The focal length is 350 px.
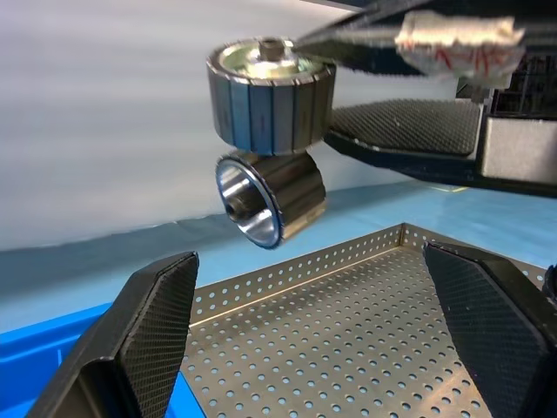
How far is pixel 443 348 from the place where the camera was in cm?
32.6

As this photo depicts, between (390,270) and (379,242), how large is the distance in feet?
0.206

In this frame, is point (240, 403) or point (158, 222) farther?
point (158, 222)

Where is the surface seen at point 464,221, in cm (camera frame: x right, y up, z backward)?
(37.1, -2.0, -68.2)

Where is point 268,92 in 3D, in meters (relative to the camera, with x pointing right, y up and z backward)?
(-0.003, 0.032, -0.092)

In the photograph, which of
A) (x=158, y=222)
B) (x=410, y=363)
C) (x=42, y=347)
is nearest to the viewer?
(x=42, y=347)

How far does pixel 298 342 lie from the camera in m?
0.333

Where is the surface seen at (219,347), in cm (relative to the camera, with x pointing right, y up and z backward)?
(-5.5, -12.8, -32.3)

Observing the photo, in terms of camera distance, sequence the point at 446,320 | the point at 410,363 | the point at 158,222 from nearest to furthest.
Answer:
the point at 446,320
the point at 410,363
the point at 158,222

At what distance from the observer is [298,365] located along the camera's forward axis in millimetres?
305

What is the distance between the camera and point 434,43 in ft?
0.244

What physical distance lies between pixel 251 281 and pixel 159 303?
1.079 feet

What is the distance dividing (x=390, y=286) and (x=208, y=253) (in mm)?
270

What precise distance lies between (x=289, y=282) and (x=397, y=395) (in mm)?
188

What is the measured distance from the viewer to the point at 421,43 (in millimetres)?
76

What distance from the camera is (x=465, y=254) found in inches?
3.37

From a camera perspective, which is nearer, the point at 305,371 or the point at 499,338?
the point at 499,338

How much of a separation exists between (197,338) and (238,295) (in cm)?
7.0

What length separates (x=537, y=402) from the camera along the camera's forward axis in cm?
6.2

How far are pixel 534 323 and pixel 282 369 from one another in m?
0.267

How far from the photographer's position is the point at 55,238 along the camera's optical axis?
554 mm

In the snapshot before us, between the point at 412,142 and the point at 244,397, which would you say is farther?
the point at 244,397

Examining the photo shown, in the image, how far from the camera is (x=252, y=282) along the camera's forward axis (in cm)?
40.1
